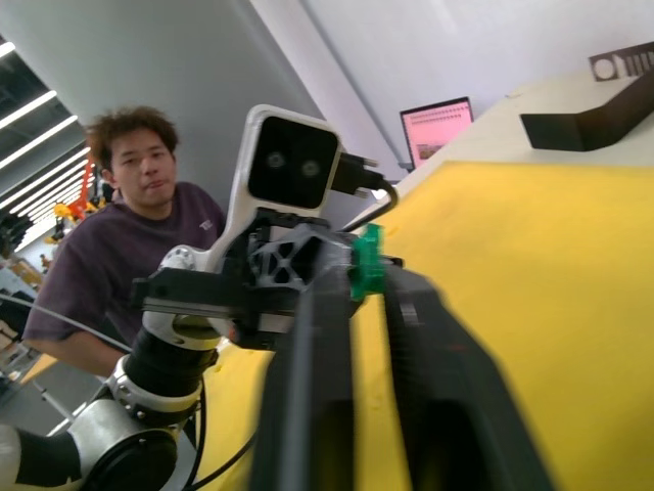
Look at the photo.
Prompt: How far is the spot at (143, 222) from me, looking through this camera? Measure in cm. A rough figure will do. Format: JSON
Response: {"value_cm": 93}

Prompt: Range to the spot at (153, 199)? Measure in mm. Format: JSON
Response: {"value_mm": 927}

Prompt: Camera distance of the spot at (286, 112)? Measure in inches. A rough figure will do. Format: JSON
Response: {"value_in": 8}

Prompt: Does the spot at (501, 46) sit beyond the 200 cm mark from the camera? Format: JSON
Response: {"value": false}

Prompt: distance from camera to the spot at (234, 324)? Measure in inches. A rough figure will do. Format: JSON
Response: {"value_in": 7}

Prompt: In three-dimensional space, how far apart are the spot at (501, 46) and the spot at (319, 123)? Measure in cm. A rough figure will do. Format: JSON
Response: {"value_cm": 85}

